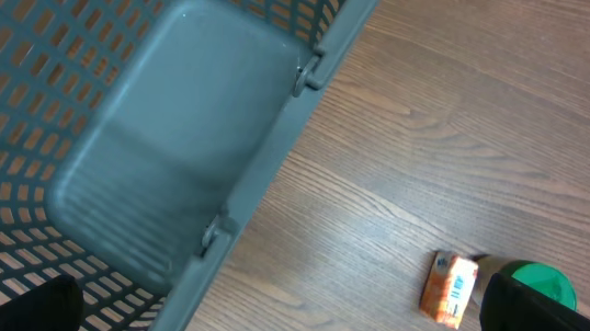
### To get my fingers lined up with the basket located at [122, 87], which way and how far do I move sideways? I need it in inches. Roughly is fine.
Left 8 in

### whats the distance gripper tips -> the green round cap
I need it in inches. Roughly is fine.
15 in

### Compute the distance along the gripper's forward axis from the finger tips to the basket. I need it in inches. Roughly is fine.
16 in

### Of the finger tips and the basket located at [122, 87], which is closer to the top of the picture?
The basket located at [122, 87]

